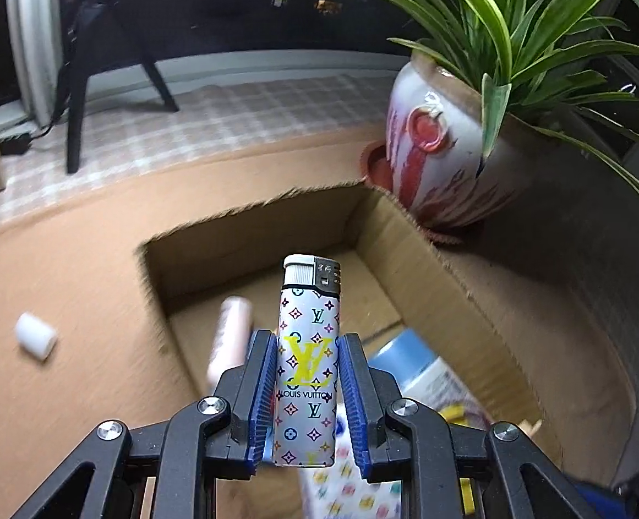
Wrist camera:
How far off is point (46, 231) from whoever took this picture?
21.2 cm
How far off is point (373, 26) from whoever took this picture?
50.3 cm
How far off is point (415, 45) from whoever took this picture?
19.8 cm
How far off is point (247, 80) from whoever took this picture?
41.8 cm
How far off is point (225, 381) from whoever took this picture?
9.3 cm
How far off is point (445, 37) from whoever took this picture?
21.1 cm
